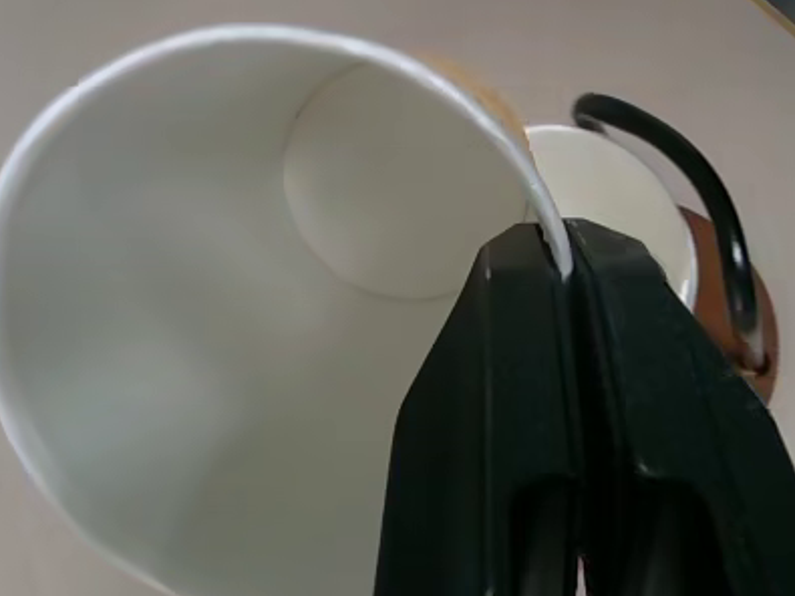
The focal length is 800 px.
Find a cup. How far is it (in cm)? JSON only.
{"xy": [234, 232], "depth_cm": 13.9}
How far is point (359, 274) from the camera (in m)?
0.158
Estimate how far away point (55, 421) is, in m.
0.092
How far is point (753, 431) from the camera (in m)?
0.062
